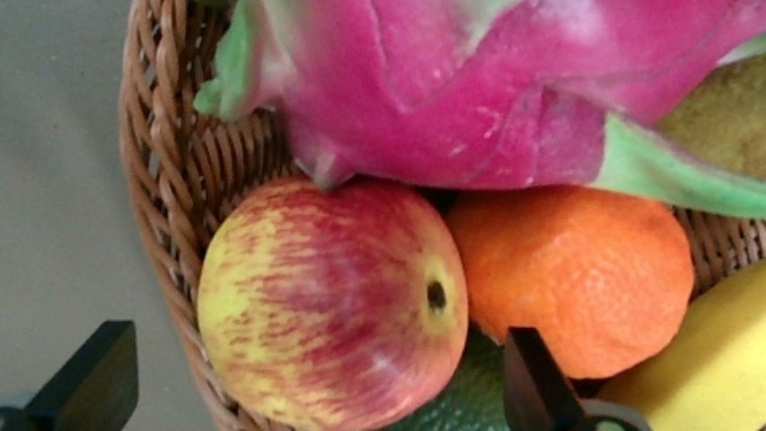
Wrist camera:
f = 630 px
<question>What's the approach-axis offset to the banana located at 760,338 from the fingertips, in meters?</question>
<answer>0.043 m</answer>
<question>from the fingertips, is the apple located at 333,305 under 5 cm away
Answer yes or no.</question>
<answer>Yes</answer>
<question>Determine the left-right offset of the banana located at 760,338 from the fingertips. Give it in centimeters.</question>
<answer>Right by 14.4 cm</answer>
